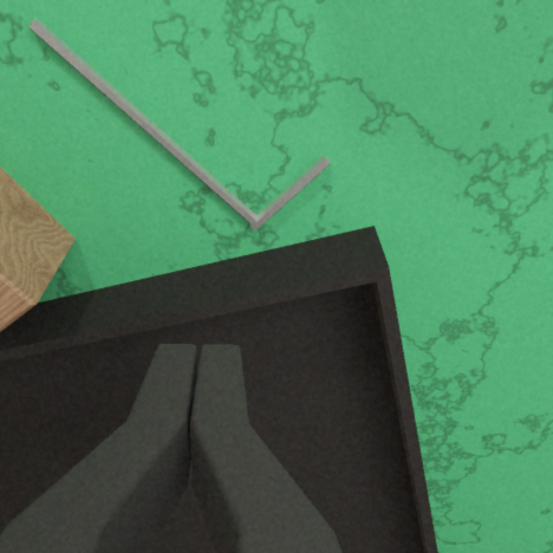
Tell me if the hex key is further right than the fingers. Return JSON.
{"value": false}
With respect to the gripper, is pixel [442, 46] located on the left or on the right? Return JSON.
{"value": "right"}
How far must the arm move sideways so the gripper is aligned with pixel [99, 368] (inches)? Return JSON. Positive means right.
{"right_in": -1.6}
